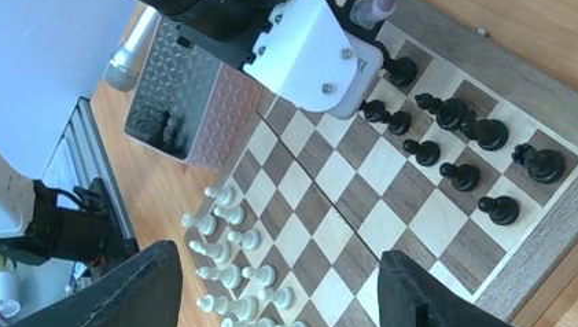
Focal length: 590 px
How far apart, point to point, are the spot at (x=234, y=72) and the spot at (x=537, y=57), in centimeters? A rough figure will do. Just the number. 27
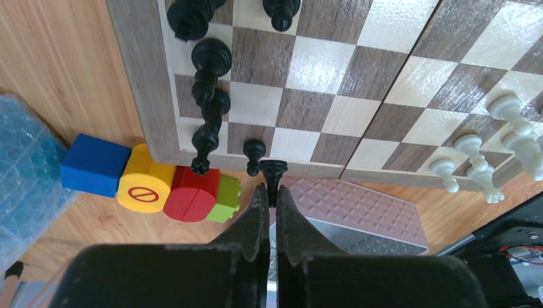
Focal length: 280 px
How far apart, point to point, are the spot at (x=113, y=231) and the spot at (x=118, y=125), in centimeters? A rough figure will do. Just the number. 21
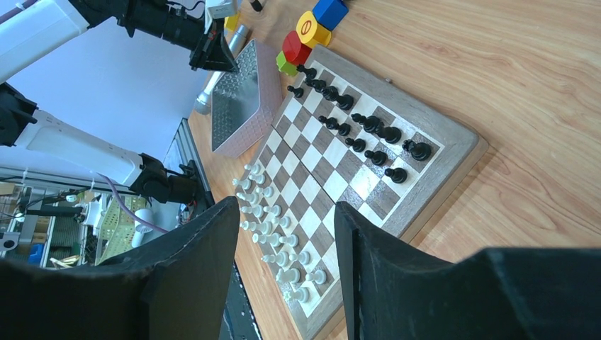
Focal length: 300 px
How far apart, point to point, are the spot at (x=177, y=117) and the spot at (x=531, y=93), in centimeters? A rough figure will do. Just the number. 89
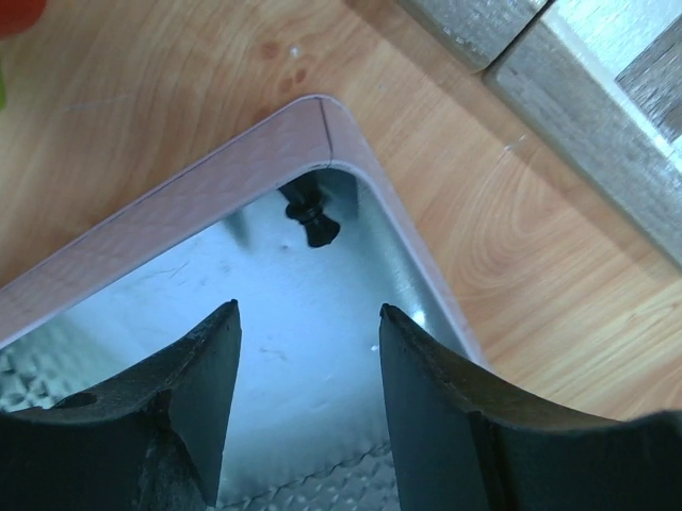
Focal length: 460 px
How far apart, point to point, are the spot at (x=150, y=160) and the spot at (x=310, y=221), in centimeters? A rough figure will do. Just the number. 6
